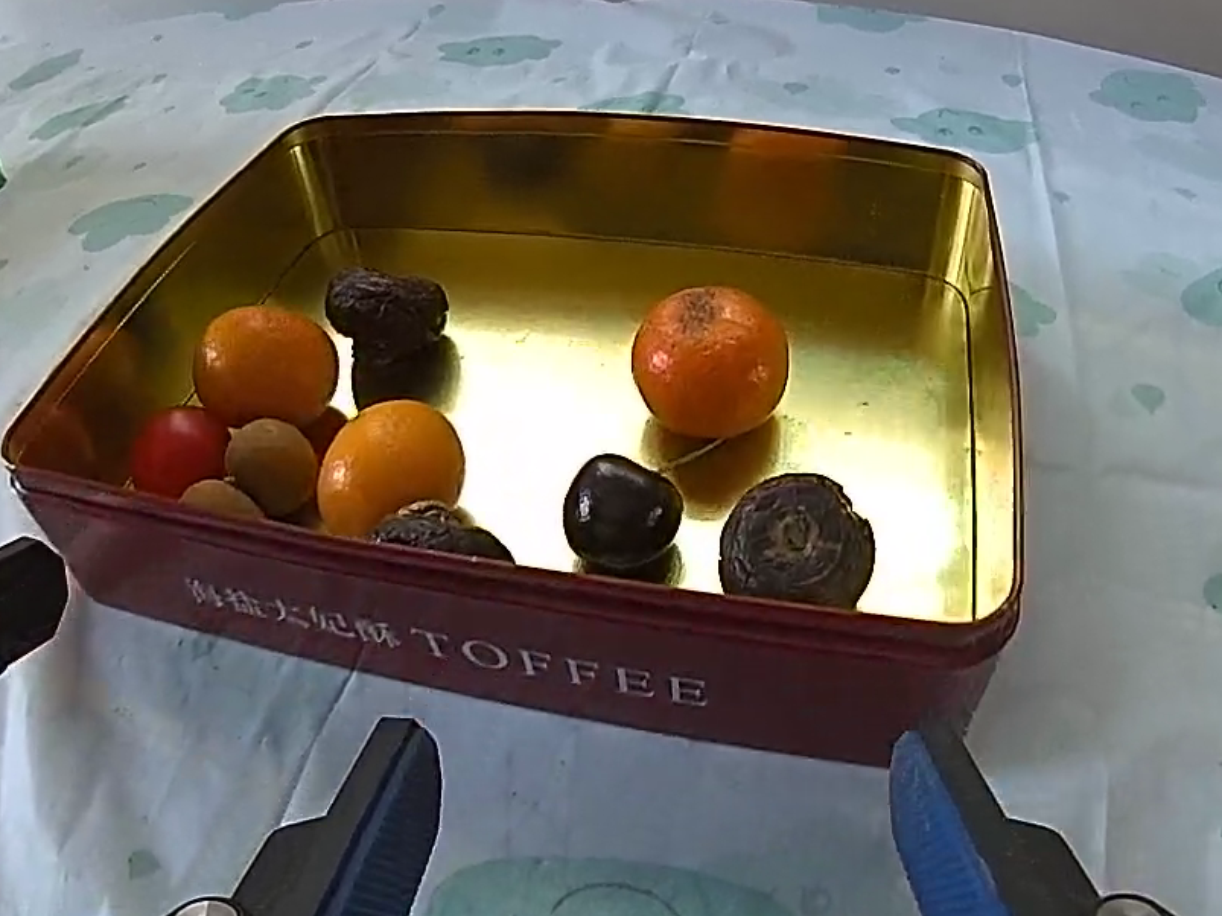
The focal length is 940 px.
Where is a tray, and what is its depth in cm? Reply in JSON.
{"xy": [554, 230], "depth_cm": 31.7}
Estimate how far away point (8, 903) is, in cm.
16.2
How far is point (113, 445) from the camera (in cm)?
23.5
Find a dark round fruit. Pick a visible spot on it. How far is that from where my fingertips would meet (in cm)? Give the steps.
Where the fingertips would meet: pixel (671, 755), depth ≈ 12.9 cm
Dark round fruit: pixel (790, 539), depth ≈ 20.1 cm
Forward = object depth - fingertip depth = 20.1 - 12.9 = 7.2 cm
Right of the fingertips ≈ 2.6 cm
Down from the fingertips ≈ -2.7 cm
Straight-line distance = √(forward² + right² + down²) = √(7.2² + 2.6² + (-2.7)²) = 8.1 cm
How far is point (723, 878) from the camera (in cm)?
17.3
